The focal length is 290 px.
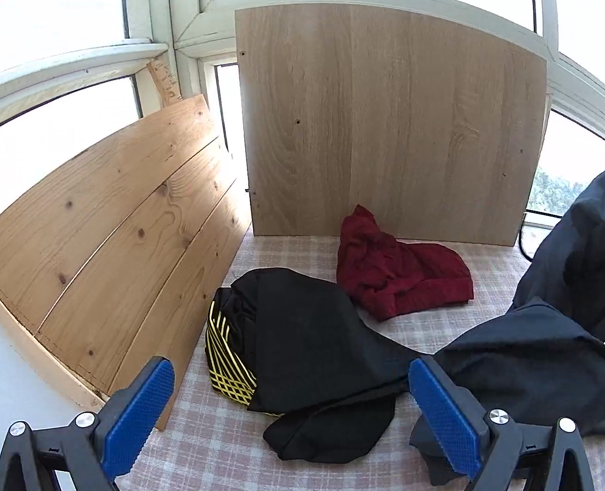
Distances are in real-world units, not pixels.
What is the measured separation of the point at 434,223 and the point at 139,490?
57.9 cm

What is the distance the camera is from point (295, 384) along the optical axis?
0.799 ft

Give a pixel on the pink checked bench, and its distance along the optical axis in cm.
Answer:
(213,482), 19.2 cm

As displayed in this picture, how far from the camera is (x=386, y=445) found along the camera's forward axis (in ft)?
0.732

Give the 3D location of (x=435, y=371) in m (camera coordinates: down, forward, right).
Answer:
(0.043, 0.084, 0.047)

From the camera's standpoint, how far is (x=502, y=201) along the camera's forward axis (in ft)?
1.414

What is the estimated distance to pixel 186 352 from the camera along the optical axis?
0.303 meters

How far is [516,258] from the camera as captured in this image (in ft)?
1.475

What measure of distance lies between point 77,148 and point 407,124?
46.3 centimetres

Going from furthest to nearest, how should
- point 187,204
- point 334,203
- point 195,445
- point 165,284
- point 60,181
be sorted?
point 334,203, point 187,204, point 165,284, point 195,445, point 60,181

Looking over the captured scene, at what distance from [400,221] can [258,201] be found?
24.5 centimetres

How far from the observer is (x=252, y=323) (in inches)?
12.19

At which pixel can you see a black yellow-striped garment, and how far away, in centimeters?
[296,330], 30.0 centimeters

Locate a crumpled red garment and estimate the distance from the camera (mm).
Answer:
(393, 270), 393 mm

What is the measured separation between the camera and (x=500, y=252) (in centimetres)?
46.4

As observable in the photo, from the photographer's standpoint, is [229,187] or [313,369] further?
[229,187]

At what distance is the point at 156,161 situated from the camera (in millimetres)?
302

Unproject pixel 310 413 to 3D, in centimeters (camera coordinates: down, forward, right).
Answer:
(15.7, 23.3, 0.9)

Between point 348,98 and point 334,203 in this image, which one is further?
point 334,203

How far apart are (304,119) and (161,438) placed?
45.8 cm
